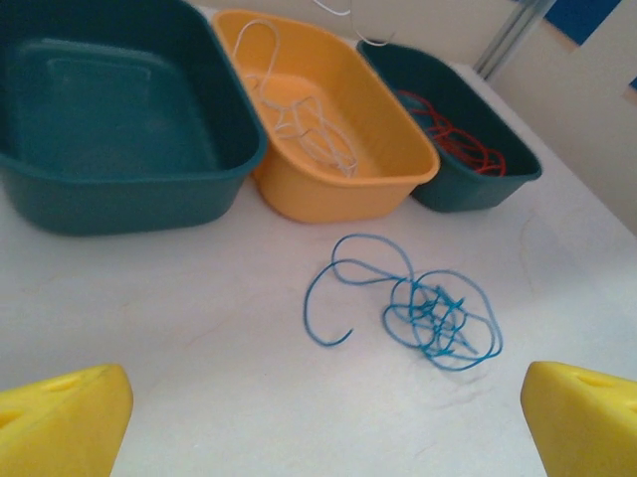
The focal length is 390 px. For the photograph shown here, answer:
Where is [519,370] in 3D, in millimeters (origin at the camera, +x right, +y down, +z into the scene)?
(163, 108, 316)

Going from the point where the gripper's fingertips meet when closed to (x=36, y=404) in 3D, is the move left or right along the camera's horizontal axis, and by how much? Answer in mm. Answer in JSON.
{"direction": "left", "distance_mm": 54}

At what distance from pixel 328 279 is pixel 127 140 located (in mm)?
192

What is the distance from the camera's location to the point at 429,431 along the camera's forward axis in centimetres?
25.2

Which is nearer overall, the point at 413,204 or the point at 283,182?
the point at 283,182

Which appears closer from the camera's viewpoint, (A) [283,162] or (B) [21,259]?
(B) [21,259]

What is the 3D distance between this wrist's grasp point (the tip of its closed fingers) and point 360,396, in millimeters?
172

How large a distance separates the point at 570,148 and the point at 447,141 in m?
0.34

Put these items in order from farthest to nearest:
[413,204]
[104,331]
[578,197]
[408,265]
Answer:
[578,197]
[413,204]
[408,265]
[104,331]

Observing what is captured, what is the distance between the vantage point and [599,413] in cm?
6.9

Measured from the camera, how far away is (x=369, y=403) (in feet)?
0.82

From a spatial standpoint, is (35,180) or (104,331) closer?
(35,180)

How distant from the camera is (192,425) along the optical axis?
20.4 cm

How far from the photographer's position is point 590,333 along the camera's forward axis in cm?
38.3

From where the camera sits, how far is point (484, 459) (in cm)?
25.4

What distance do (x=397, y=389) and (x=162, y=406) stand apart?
5.83 inches

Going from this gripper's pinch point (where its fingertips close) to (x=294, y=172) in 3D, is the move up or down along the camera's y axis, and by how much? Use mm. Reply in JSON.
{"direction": "up", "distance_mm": 81}

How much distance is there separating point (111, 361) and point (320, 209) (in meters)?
0.17

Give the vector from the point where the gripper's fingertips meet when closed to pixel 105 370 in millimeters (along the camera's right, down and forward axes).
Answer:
(-49, -5, -7)

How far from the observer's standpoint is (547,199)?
0.54m

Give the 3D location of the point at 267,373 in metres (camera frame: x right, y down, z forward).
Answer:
(-0.031, 0.082, 0.236)

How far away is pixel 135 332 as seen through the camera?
0.728 feet

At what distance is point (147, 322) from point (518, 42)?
836mm

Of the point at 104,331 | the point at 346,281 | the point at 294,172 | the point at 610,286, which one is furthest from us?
the point at 610,286

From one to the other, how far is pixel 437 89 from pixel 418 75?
33 mm

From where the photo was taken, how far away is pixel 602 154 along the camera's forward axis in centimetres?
65.6

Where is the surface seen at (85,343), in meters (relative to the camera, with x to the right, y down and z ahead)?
(-0.126, 0.057, 0.208)
